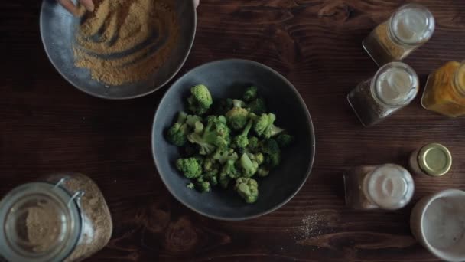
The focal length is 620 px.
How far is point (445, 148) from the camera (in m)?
0.841
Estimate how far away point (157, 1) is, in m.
0.860
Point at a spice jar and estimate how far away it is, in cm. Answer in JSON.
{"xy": [384, 93], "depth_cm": 80.6}
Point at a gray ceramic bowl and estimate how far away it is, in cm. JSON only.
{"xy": [235, 87], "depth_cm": 84.3}
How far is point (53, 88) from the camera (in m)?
0.860
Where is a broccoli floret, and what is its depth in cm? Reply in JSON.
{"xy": [212, 135], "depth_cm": 80.7}
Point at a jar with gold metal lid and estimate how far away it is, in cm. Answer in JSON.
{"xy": [431, 160], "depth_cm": 83.7}
